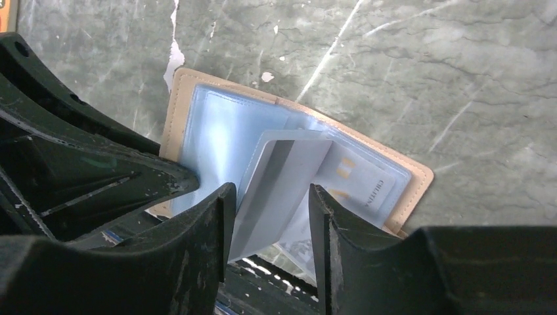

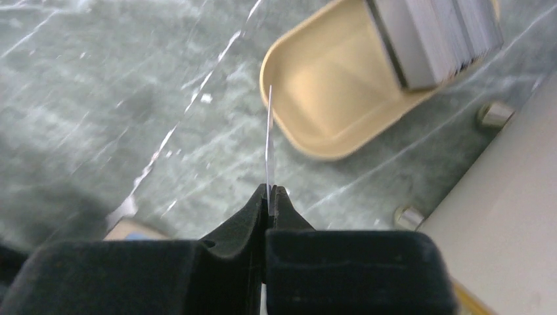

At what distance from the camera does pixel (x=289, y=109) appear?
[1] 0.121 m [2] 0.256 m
[2]
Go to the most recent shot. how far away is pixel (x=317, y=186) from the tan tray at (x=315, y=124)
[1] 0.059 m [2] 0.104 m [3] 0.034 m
[1]
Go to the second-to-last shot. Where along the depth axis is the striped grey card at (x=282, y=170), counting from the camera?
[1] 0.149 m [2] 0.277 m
[1]
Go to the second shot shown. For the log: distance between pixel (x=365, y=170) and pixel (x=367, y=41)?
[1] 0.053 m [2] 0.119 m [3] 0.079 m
[2]
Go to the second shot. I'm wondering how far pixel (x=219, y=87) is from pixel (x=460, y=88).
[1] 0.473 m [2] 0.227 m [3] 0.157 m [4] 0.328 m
[2]
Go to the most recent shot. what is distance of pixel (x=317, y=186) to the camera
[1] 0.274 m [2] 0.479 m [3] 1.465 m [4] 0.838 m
[1]
